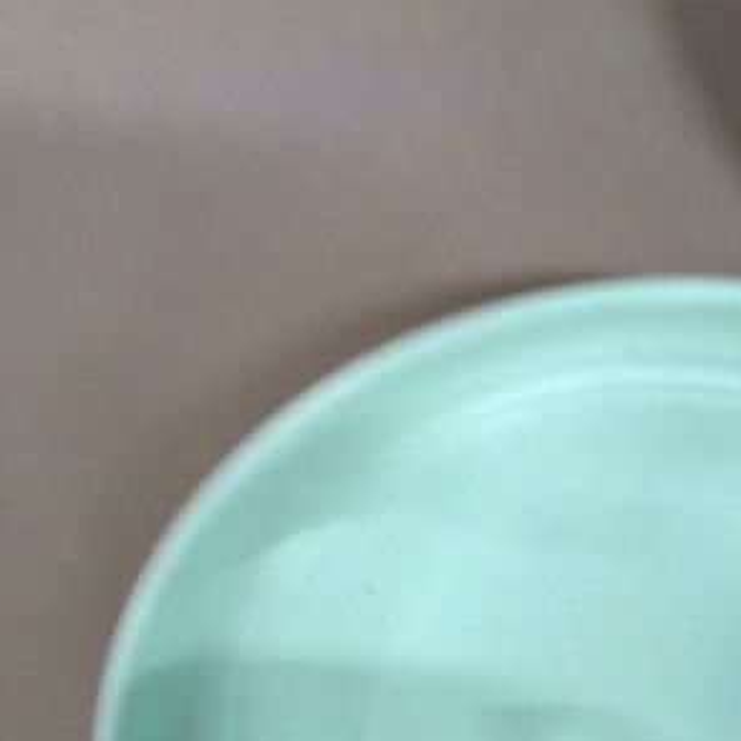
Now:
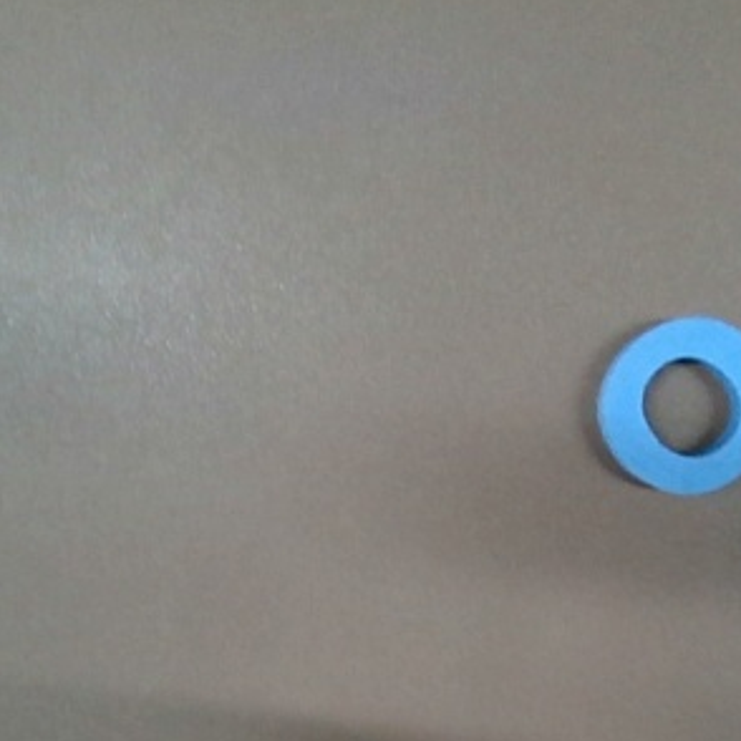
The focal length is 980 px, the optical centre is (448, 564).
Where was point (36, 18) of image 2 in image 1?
out of view
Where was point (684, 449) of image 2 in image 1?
out of view
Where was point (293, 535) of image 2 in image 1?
out of view
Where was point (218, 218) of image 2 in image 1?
out of view
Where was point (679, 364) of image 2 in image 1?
out of view
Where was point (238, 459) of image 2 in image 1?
out of view
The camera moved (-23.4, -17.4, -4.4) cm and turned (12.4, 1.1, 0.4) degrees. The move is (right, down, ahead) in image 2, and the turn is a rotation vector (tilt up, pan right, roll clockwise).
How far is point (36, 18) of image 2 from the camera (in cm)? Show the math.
In image 1: out of view, so can't triangulate
Depth ≈ 18.1 cm
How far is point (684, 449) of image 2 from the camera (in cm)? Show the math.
In image 1: out of view, so can't triangulate
Depth ≈ 19.0 cm
